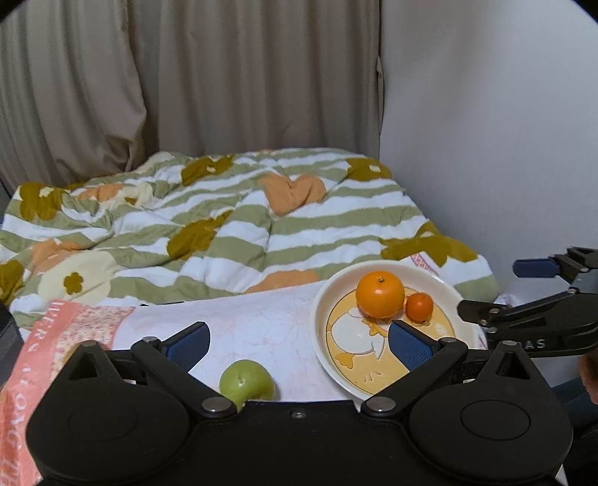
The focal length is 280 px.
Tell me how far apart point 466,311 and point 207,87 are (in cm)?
131.6

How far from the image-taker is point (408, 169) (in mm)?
1092

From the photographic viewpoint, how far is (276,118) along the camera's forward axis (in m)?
1.23

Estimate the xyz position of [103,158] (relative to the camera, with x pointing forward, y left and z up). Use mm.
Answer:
(1020, 929, 483)

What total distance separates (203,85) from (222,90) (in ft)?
0.30

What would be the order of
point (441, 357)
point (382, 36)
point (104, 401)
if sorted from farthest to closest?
1. point (382, 36)
2. point (441, 357)
3. point (104, 401)

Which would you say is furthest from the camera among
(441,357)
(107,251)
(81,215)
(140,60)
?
(140,60)

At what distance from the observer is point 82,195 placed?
80.4cm

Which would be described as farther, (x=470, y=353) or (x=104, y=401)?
(x=470, y=353)

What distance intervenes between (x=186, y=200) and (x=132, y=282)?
381mm

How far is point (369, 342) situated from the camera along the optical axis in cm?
30.3

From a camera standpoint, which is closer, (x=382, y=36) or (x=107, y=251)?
(x=107, y=251)

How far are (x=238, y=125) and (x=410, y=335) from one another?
134.5 cm

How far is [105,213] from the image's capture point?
0.78m

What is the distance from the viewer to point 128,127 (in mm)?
937

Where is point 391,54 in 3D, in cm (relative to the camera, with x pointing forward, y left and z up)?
(92.9, -40.5, 90.6)

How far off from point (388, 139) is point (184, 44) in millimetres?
1040

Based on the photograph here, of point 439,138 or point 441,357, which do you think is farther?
point 439,138

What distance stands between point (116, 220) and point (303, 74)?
3.303 feet

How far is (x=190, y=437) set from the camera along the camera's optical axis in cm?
4.9

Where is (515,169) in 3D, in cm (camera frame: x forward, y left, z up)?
(56.5, -59.0, 24.8)

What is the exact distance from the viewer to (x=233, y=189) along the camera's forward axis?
0.92 metres

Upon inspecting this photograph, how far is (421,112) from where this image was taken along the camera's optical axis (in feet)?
2.96
